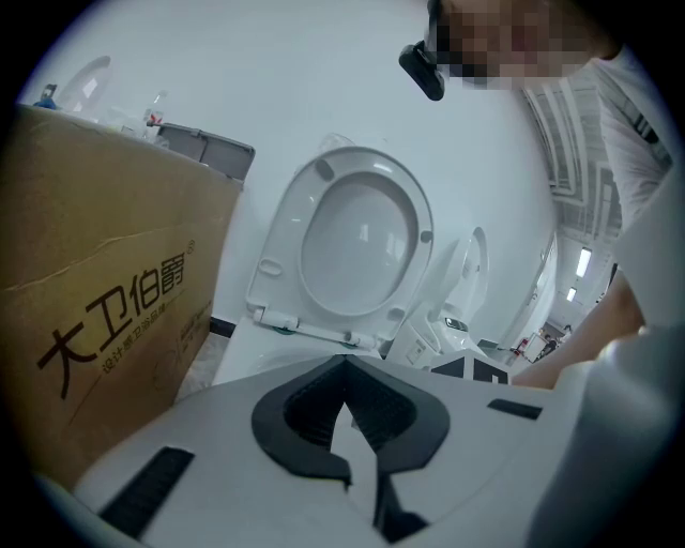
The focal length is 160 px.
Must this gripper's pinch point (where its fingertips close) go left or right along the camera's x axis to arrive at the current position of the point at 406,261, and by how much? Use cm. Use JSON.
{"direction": "right", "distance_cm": 14.0}

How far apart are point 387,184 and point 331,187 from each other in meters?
0.12

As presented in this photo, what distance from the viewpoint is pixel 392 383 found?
68 mm

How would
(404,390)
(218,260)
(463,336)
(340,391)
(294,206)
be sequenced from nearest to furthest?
(404,390)
(340,391)
(294,206)
(218,260)
(463,336)

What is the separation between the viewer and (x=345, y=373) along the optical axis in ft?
0.32

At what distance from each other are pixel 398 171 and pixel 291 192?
225 millimetres

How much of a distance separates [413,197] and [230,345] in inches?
18.22

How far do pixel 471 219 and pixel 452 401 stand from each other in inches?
42.29

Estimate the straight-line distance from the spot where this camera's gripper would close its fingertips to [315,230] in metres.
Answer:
0.23

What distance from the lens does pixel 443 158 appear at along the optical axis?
2.019 ft

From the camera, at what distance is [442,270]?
80.3 centimetres

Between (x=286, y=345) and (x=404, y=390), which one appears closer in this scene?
(x=404, y=390)

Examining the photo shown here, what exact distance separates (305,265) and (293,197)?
12.5 cm

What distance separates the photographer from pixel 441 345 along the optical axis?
1.849 feet

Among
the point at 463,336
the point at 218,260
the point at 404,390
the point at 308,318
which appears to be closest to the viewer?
the point at 404,390

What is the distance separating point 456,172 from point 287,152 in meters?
0.81

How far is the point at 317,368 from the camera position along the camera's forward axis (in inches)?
3.39

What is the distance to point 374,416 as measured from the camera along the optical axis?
0.238ft

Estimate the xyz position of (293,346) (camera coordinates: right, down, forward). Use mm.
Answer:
(-100, 149, 308)

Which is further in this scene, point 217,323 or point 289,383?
point 217,323

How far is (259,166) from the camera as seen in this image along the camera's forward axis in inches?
18.10

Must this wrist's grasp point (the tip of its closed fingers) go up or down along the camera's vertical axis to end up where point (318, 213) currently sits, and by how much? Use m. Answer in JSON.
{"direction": "up", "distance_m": 0.163}

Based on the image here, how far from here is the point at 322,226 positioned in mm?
297

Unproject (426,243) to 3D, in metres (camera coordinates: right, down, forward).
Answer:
(0.201, -0.072, 0.361)

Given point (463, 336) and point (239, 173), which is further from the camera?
point (463, 336)

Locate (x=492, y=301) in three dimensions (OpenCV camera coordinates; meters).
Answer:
(1.385, 0.257, 1.173)

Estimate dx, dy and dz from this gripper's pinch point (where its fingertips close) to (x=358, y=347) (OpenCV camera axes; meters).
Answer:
(0.030, 0.130, 0.271)
